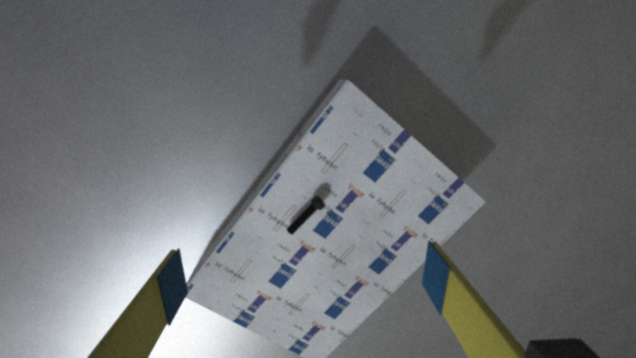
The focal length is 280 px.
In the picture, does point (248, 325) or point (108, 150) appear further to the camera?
point (248, 325)

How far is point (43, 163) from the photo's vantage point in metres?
0.190

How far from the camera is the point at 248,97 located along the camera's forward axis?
186 millimetres

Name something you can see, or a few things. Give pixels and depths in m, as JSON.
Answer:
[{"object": "bolt", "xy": [306, 214], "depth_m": 0.177}, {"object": "book", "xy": [337, 242], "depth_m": 0.194}]

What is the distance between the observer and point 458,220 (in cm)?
19.5

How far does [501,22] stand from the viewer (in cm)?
18.3

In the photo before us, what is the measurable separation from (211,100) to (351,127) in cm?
9.5

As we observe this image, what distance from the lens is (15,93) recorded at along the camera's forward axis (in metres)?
0.175

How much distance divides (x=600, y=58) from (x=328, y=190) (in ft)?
0.698

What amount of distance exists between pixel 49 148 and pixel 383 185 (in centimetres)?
22.4

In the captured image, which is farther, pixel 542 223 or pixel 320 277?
pixel 542 223

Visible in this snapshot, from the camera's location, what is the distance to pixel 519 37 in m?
0.187

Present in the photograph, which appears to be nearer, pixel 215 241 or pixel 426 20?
pixel 426 20

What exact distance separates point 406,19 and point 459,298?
0.539ft

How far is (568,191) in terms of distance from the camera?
0.756 feet

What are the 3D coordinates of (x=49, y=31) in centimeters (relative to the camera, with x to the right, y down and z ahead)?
(-15.9, -8.7, 16.5)

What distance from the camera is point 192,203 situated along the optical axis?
208 millimetres

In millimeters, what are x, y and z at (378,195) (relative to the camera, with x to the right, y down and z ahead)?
(40, 11, 184)
